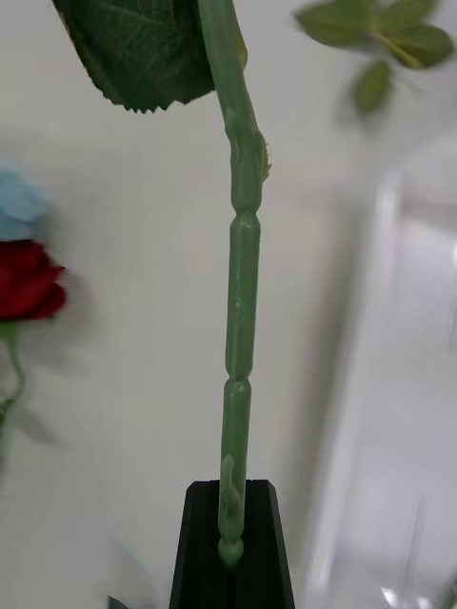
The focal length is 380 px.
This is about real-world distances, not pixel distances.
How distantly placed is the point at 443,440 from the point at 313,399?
0.307 ft

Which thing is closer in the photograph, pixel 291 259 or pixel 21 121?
pixel 291 259

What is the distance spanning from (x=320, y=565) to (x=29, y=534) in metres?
0.244

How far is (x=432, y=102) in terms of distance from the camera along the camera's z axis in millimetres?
279

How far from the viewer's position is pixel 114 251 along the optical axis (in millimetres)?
319

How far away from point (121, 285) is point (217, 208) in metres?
0.103

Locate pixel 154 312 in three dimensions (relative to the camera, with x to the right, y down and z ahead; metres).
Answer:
(-0.057, 0.006, 0.310)

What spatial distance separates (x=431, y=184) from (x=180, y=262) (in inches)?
7.92

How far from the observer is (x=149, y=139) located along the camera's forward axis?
0.319 m

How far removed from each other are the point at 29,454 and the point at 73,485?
4.9 cm

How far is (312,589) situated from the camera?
27.6cm

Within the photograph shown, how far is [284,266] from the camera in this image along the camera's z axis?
0.962 feet

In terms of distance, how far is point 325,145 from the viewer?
29.2 centimetres

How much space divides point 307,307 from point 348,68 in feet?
0.631

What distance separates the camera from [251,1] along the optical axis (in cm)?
30.9

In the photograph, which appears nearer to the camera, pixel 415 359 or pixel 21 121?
pixel 415 359

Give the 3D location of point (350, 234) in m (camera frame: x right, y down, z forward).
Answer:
(0.097, -0.055, 0.285)

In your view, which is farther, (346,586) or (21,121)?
(21,121)

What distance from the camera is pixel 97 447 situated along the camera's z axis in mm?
313

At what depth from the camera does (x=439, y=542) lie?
0.855 ft

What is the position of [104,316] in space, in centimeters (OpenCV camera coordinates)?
(-10.1, 0.9, 31.8)
